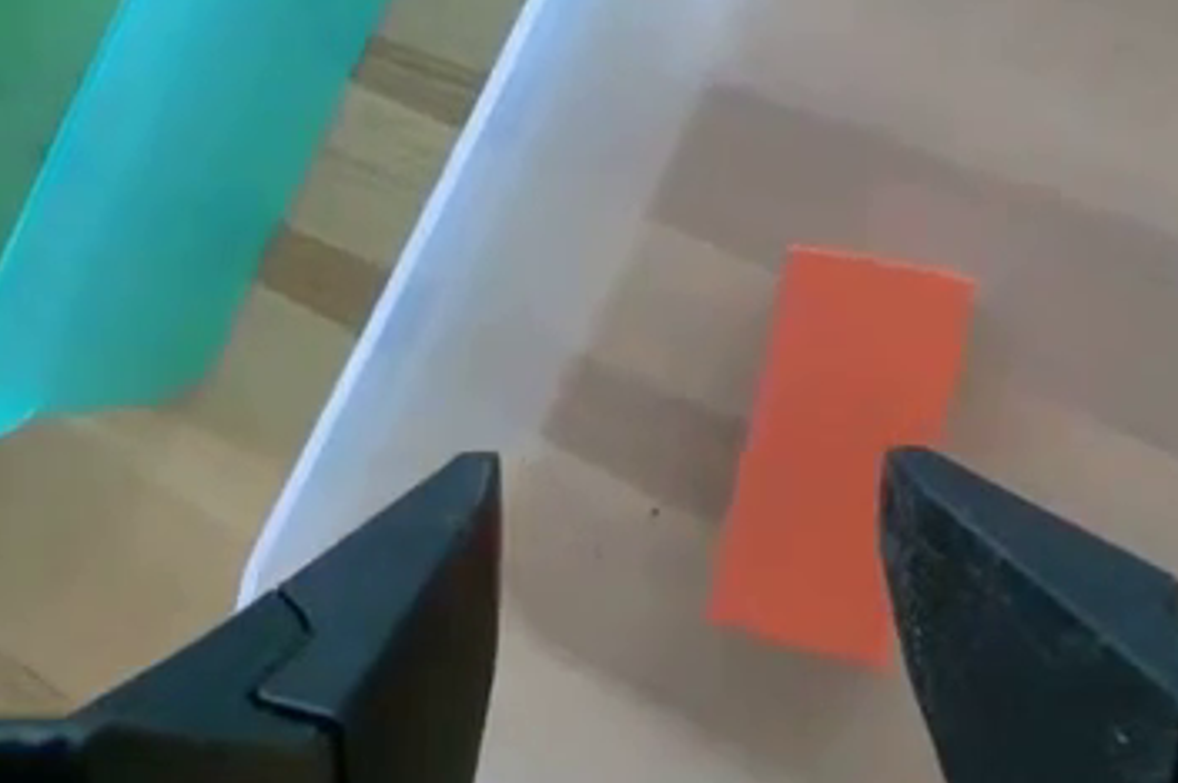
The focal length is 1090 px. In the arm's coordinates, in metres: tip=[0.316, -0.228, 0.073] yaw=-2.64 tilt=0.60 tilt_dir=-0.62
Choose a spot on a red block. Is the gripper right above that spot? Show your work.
Red block: at (838, 456)
Where the gripper would land: (782, 496)
Offset right in the picture ~ 0.009 m
Offset up in the picture ~ 0.006 m
Picture right, in the arm's axes = (cos(yaw), sin(yaw)) = (cos(-2.64), sin(-2.64)) = (-0.877, -0.481)
Picture up, in the arm's axes = (-sin(yaw), cos(yaw)) = (0.481, -0.877)
Move = offset right * picture right + offset up * picture up = 0.009 * (-0.877, -0.481) + 0.006 * (0.481, -0.877) = (-0.005, -0.010) m
Target = tip + move = (0.316, -0.228) + (-0.005, -0.010) = (0.311, -0.238) m
Distance to move = sqrt((-0.005)**2 + (-0.010)**2) = 0.011 m
Lined up (within 0.02 m)? 0.011 < 0.02, so yes
